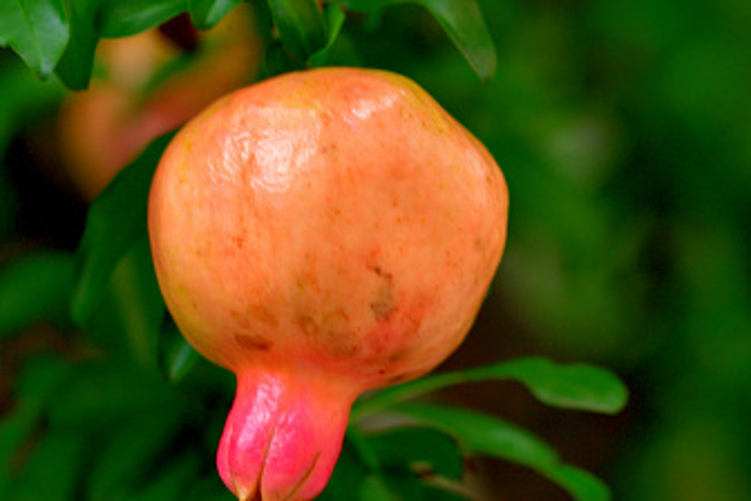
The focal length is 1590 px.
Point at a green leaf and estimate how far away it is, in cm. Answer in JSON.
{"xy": [526, 372], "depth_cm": 38.3}
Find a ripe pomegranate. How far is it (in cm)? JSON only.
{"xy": [320, 258], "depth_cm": 27.7}
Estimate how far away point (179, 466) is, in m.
0.400
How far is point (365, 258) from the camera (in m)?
0.278
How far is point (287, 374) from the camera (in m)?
0.292
